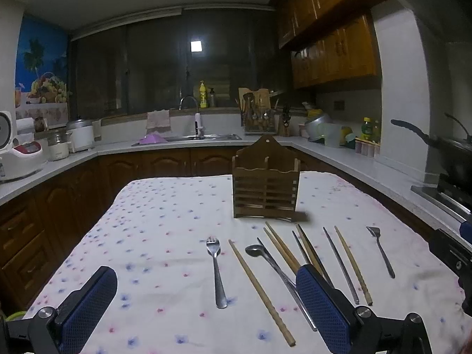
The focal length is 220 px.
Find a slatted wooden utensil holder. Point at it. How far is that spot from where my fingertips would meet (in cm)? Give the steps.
Where the fingertips would meet: pixel (204, 261), depth: about 13.1 cm
Slatted wooden utensil holder: pixel (267, 190), depth: about 44.9 cm
Ahead = object depth - fingertip depth = 44.9 - 13.1 = 31.8 cm
Right of the fingertips: about 13.3 cm
Down from the fingertips: about -6.5 cm
Straight-line distance = sqrt(ahead^2 + right^2 + down^2) = sqrt(31.8^2 + 13.3^2 + (-6.5)^2) = 35.1 cm
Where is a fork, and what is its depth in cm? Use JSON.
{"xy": [212, 244], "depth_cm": 38.9}
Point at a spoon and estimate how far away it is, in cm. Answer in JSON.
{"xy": [255, 250], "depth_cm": 36.6}
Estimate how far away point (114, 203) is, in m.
0.595
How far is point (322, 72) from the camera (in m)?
1.176
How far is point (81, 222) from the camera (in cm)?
126.0
